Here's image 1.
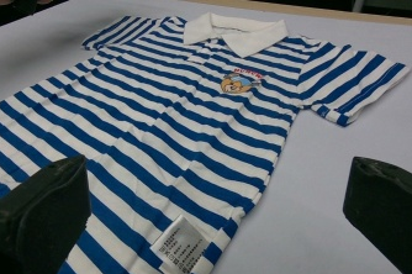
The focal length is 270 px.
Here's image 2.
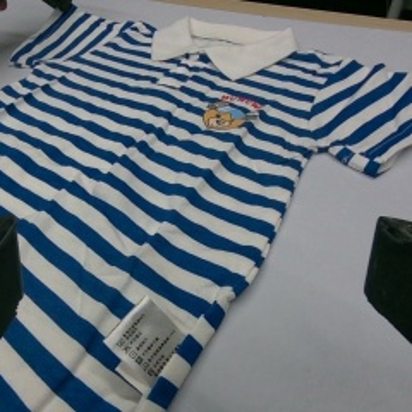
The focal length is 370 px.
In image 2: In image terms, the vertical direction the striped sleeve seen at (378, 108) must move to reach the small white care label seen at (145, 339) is down.
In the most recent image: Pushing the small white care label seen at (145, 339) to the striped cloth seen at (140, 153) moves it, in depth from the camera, farther
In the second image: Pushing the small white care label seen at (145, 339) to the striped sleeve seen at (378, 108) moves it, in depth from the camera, farther
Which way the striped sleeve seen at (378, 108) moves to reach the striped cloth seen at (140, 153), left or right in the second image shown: left.
